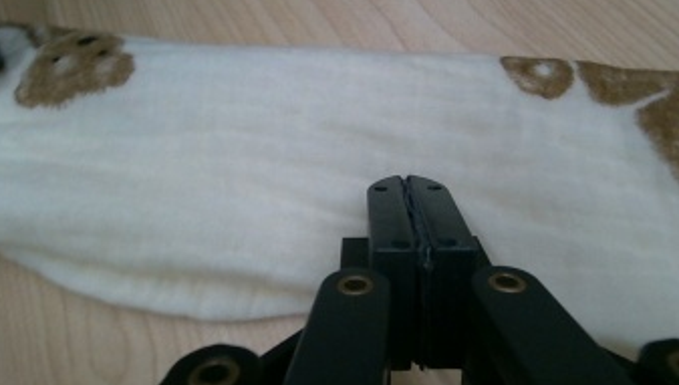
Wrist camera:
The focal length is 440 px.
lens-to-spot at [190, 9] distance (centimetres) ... 15.3
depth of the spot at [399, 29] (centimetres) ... 13.9
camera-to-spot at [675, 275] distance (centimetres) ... 9.9
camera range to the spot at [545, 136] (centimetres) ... 12.0
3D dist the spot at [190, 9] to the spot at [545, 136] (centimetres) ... 12.4
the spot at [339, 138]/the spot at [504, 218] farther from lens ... spot at [339, 138]
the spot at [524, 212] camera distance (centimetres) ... 9.8
